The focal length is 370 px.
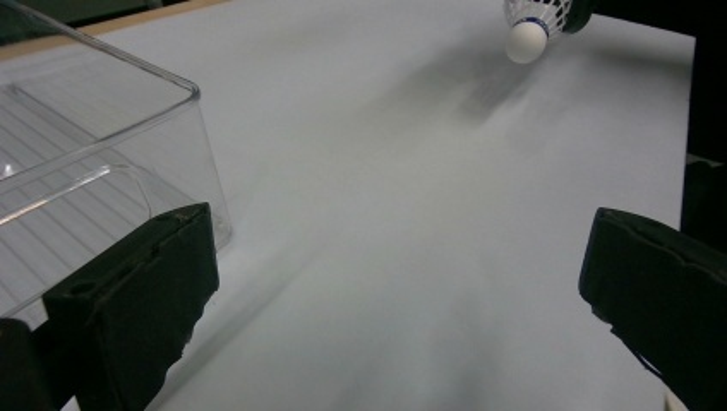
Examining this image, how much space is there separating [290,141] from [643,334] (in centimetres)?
21.8

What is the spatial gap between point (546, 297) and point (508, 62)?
0.275 metres

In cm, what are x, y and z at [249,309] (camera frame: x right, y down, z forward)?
(-4.9, 4.4, 15.9)

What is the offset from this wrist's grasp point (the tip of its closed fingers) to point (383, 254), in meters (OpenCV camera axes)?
(0.000, 0.017, 0.072)

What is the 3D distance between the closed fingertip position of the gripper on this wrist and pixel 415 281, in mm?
69

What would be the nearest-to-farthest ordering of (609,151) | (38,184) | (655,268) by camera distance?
(655,268)
(38,184)
(609,151)

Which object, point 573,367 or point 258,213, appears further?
point 258,213

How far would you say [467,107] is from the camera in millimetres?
298

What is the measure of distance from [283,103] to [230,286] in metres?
0.166

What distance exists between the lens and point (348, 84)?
31.5 cm

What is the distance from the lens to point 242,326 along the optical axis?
154 millimetres

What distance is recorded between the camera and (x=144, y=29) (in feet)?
1.275

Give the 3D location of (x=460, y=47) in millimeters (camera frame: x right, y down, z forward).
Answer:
(102, -167, 390)

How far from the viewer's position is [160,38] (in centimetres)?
37.2

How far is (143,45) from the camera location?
358 mm

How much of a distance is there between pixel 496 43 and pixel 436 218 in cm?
29.0

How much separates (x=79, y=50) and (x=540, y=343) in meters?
0.247

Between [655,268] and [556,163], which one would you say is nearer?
[655,268]

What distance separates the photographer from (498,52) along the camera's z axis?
386 millimetres

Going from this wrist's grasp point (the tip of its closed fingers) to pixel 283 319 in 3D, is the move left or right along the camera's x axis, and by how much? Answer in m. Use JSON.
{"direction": "left", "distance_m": 0.043}

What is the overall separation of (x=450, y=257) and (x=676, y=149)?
0.215 meters

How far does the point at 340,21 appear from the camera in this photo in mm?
428

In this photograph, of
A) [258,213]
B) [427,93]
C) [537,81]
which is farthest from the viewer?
[537,81]

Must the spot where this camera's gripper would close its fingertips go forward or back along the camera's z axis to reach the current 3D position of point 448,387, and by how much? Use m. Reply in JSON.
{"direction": "forward", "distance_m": 0.027}

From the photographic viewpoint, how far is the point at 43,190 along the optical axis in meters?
0.105

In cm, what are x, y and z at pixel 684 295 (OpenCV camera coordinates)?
(5.6, 1.6, 6.4)

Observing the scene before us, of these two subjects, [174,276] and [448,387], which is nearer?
[174,276]
